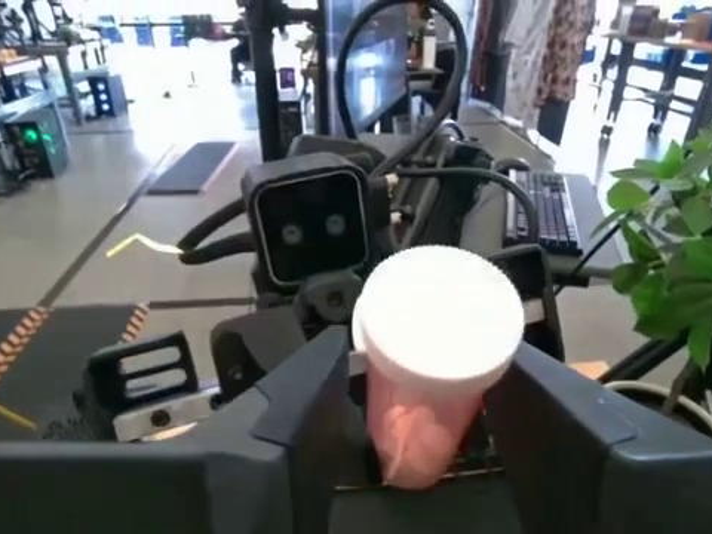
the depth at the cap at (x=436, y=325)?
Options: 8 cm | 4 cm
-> 8 cm
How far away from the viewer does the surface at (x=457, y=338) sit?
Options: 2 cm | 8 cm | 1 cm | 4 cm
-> 8 cm
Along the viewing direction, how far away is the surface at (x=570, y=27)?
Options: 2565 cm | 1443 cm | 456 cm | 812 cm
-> 456 cm
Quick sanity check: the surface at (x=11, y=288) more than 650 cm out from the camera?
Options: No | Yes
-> No
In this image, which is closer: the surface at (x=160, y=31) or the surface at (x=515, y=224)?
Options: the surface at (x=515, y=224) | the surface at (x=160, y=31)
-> the surface at (x=515, y=224)
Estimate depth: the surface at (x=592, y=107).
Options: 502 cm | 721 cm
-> 502 cm
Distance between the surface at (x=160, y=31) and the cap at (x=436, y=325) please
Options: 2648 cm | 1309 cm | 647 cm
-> 647 cm
